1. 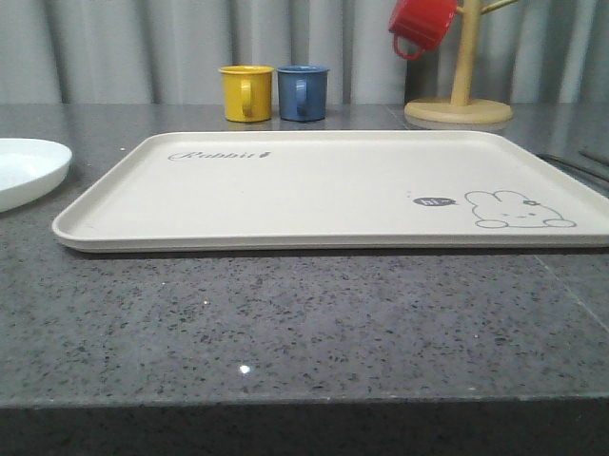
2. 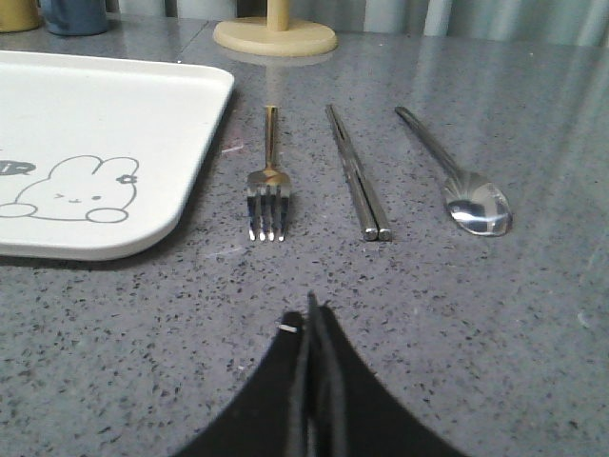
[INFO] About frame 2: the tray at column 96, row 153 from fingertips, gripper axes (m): left: 0.134, then up: 0.004, then forward: 0.194
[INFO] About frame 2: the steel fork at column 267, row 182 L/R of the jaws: left
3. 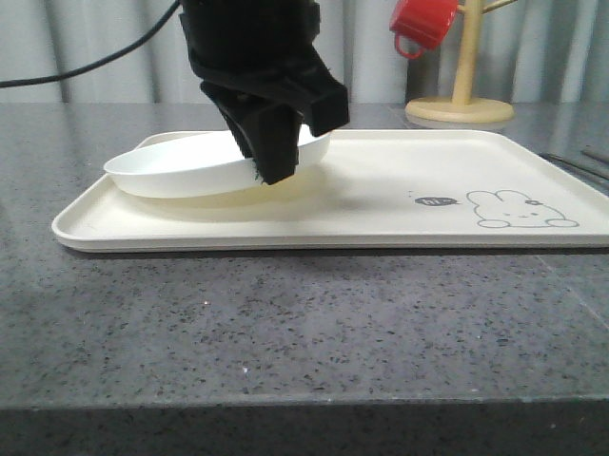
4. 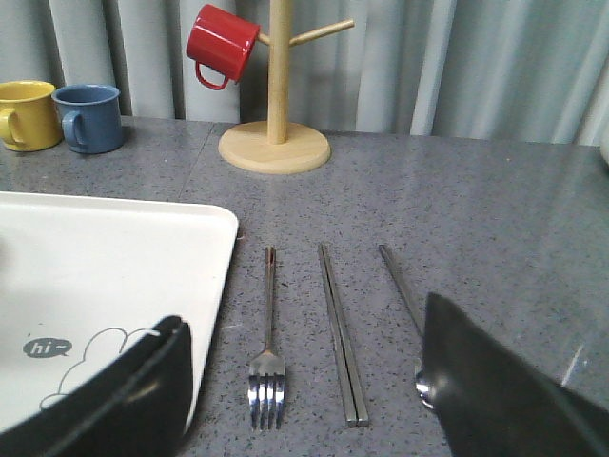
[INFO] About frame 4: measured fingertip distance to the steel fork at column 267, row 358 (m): 0.227
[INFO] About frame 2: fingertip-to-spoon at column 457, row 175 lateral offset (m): right: 0.092
